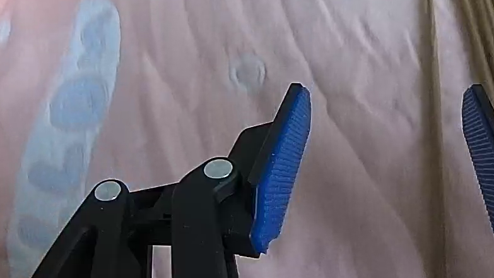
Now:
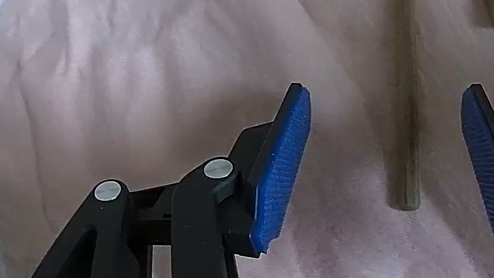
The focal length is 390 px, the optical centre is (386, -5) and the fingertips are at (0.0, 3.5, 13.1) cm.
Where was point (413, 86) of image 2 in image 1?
[445, 217]
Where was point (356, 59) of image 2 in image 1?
[402, 200]
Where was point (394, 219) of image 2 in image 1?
out of view
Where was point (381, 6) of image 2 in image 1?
[419, 158]
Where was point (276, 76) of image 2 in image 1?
[346, 217]
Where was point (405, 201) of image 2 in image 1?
out of view
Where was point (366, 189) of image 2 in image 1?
out of view
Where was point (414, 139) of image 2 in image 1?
[446, 254]
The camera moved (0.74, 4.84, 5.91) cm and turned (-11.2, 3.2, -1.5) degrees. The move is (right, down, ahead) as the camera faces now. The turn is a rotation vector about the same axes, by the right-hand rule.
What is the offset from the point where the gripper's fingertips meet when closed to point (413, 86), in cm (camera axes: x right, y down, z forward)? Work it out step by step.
Match in image 1: (445, 217)
Lens distortion: too large to triangulate
Depth by eye ≈ 14.5 cm
Right of the camera = (x - centre x) · depth / focal length = (413 - 386) · 14.5 / 390 = 1.0 cm
Down from the camera = (y - centre y) · depth / focal length = (86 - (-5)) · 14.5 / 390 = 3.4 cm
Offset = (right, down, depth) - fingertips = (1.0, 3.4, 14.5) - (0.0, 3.5, 13.1) = (1.0, -0.1, 1.4) cm
Would the fingertips close on that exact spot? maybe
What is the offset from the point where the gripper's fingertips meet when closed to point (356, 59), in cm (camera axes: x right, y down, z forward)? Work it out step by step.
Match in image 1: (402, 200)
Lens distortion: too large to triangulate
Depth by eye ≈ 14.9 cm
Right of the camera = (x - centre x) · depth / focal length = (356 - 386) · 14.9 / 390 = -1.1 cm
Down from the camera = (y - centre y) · depth / focal length = (59 - (-5)) · 14.9 / 390 = 2.4 cm
Offset = (right, down, depth) - fingertips = (-1.1, 2.4, 14.9) - (0.0, 3.5, 13.1) = (-1.1, -1.1, 1.8) cm
Would the fingertips close on that exact spot? no
